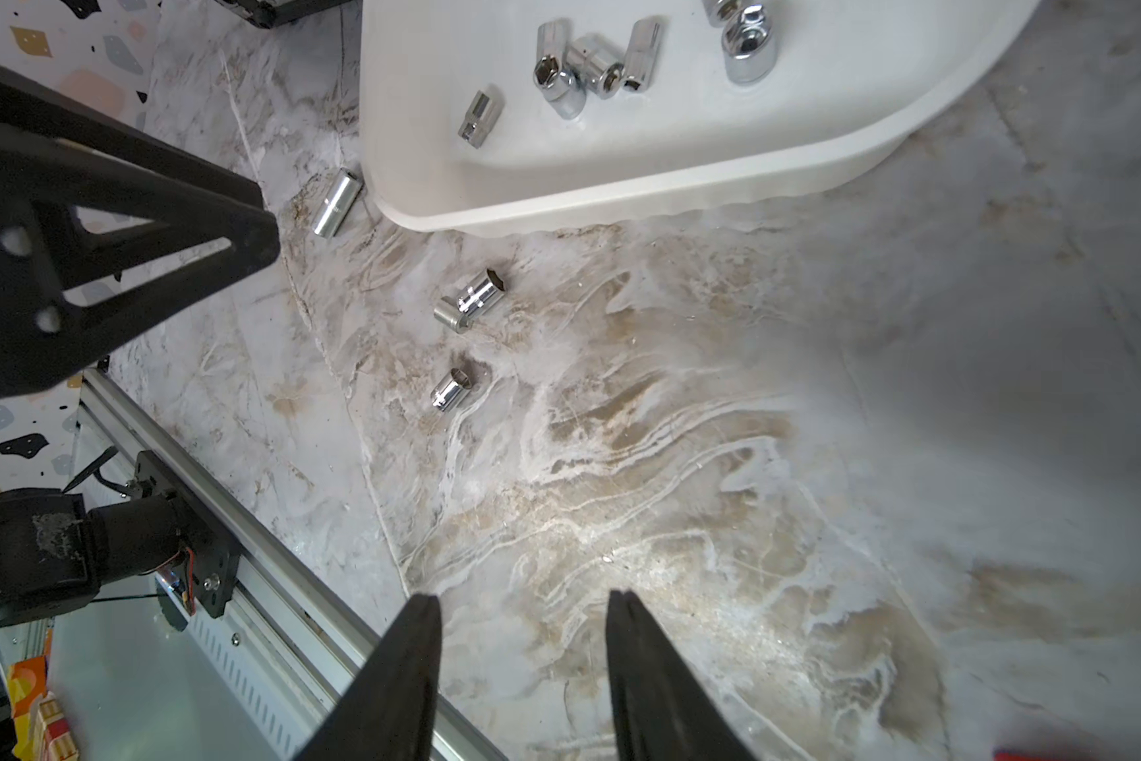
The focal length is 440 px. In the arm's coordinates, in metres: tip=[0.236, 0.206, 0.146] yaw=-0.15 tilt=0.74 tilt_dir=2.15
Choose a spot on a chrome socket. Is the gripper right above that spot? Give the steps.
Chrome socket: at (747, 42)
Spot straight below the gripper: (675, 497)
Gap right in the image ≈ 0.036 m
Gap up in the image ≈ 0.176 m
Image right, in the arm's axes = (cos(yaw), sin(yaw)) = (cos(-0.15), sin(-0.15)) = (0.989, -0.149)
Image up, in the arm's axes = (-sin(yaw), cos(yaw)) = (0.149, 0.989)
Move = gap right · image right + gap up · image up = 0.036 · (0.989, -0.149) + 0.176 · (0.149, 0.989) = (0.062, 0.169) m
Target = tip + move = (0.236, 0.206) + (0.062, 0.169) = (0.298, 0.375) m
Distance to move = √(0.062² + 0.169²) = 0.180 m
Lined up (within 0.02 m)? 0.180 ≥ 0.02, so no
